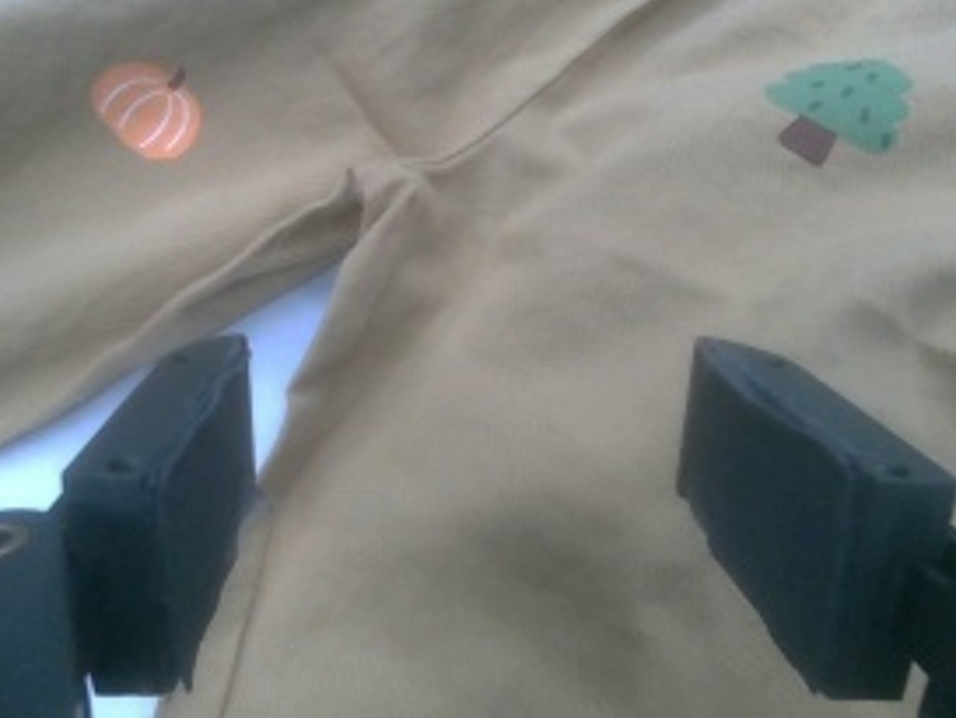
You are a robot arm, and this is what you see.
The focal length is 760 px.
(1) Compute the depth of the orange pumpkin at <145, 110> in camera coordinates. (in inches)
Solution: 7.5in.
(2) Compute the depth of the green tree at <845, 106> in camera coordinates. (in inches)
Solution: 6.9in.
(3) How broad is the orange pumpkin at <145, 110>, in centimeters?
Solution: 2.6cm.
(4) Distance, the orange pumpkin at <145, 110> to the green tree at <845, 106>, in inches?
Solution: 6.6in.
